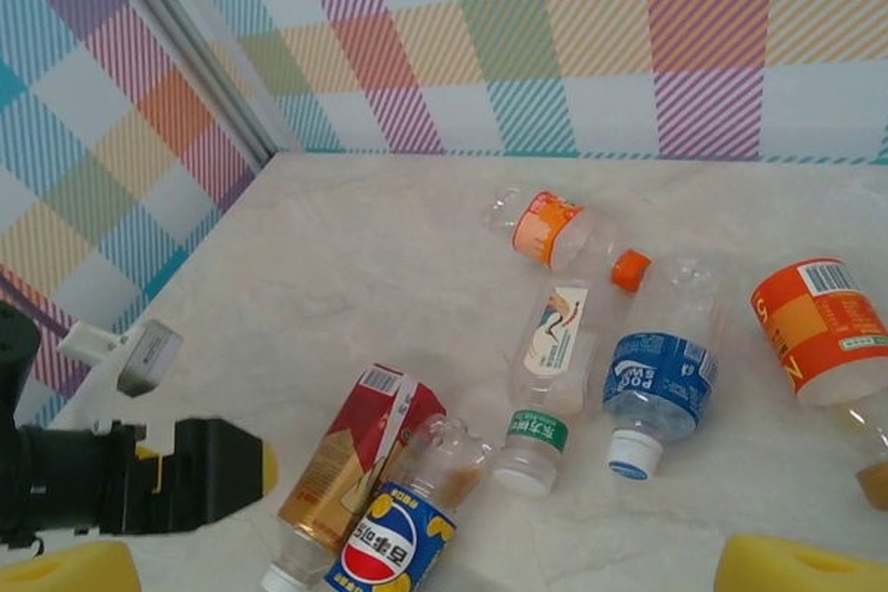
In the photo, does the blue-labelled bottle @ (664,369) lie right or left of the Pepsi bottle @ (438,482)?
right

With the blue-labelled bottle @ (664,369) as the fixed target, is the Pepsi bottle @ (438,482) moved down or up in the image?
up

